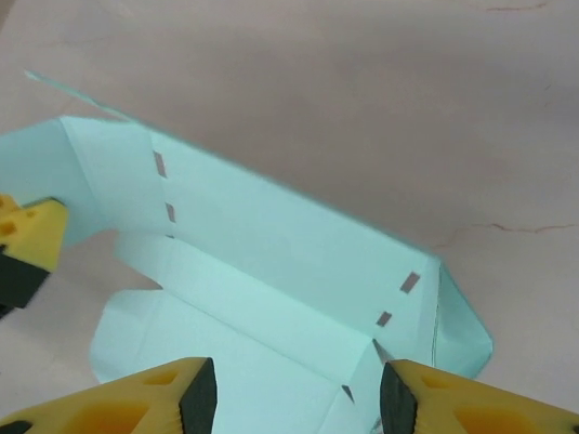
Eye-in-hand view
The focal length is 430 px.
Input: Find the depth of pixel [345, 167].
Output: 33.9 cm.
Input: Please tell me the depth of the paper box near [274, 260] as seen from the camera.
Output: 26.4 cm.
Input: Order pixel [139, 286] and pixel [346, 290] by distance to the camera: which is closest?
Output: Pixel [346, 290].
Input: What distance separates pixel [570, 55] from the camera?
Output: 29.6 cm.
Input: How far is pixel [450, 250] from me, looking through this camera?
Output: 29.4 cm.
